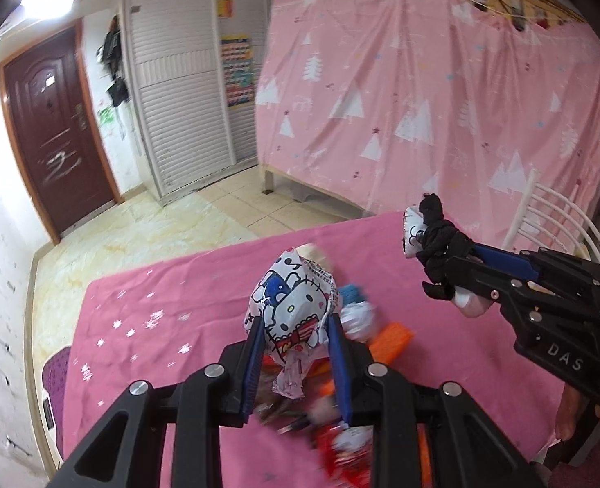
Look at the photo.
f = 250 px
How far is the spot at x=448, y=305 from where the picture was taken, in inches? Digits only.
9.7
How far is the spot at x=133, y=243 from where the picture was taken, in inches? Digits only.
61.4
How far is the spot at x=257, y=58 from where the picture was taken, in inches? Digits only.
74.1
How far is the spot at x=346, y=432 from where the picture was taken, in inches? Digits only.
5.2
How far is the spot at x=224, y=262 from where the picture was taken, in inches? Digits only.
12.0
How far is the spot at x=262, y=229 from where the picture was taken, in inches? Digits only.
64.0
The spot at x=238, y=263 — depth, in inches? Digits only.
11.9
